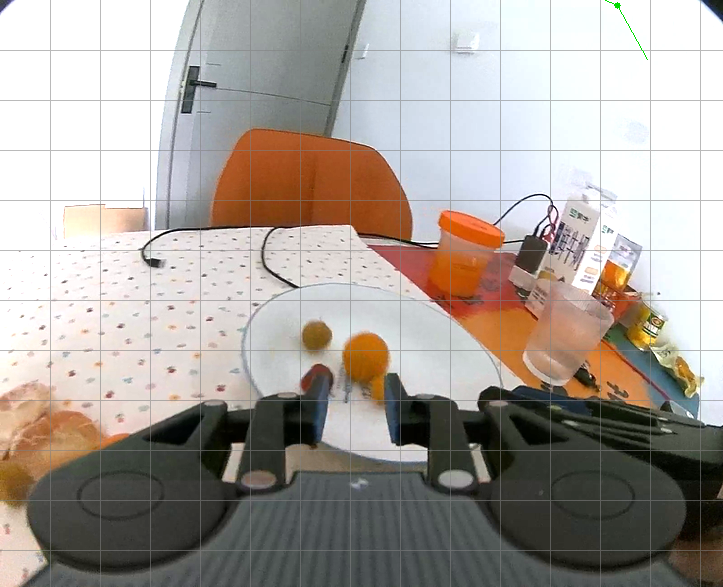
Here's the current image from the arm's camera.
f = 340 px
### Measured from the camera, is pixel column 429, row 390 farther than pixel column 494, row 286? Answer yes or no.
No

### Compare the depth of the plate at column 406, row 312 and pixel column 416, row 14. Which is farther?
Pixel column 416, row 14

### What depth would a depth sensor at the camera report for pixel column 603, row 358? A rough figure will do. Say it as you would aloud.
Four hundred thirty-four millimetres

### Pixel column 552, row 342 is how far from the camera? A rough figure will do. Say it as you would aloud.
Three hundred twenty-four millimetres

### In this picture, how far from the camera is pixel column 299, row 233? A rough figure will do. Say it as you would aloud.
Five hundred twenty-three millimetres

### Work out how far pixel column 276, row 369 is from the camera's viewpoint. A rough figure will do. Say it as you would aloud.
Two hundred thirty-six millimetres

